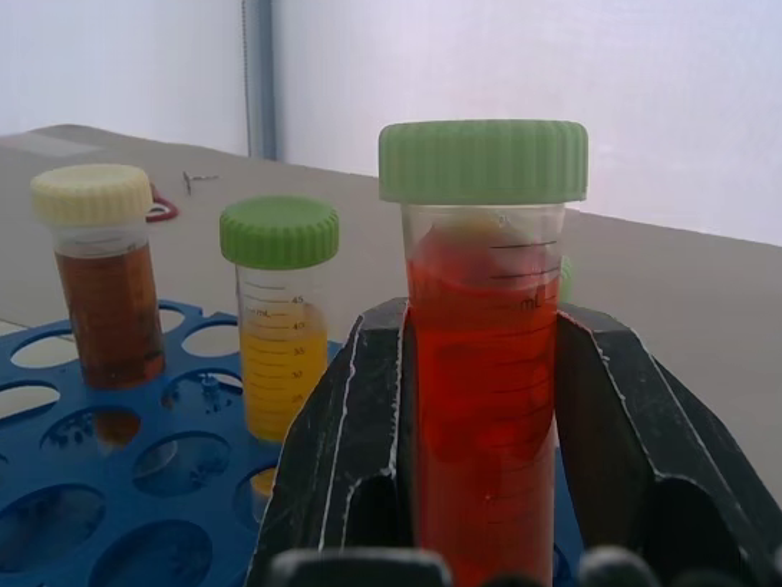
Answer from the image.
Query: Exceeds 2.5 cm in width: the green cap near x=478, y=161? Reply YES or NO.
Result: NO
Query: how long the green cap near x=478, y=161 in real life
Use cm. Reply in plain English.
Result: Probably 3.1 cm.
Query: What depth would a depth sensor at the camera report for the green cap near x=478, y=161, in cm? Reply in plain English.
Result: The depth is 7.8 cm.
